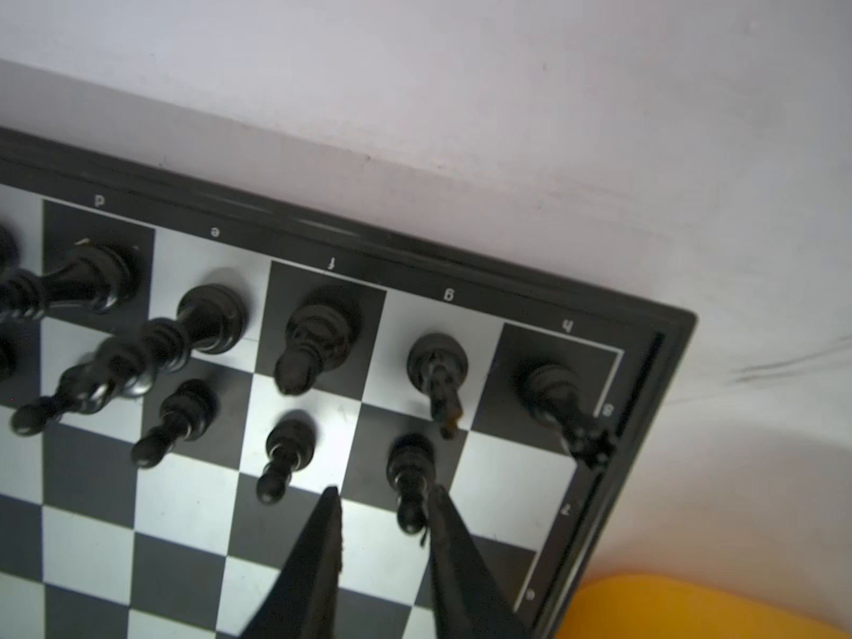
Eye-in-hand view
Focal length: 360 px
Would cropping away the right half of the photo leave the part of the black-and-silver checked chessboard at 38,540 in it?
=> yes
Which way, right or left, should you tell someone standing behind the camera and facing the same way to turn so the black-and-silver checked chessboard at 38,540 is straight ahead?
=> left
